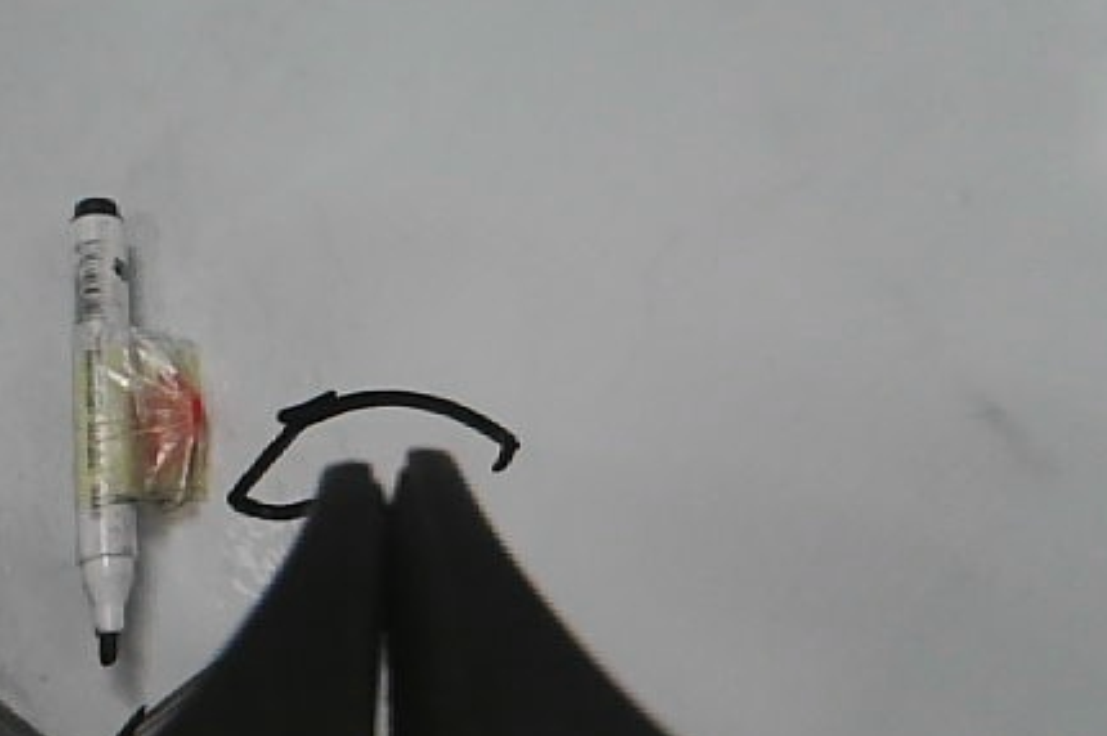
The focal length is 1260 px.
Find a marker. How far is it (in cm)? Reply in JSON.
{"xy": [106, 518], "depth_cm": 32.6}
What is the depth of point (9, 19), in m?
0.457
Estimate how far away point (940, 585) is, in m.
0.244
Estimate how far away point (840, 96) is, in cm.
28.7
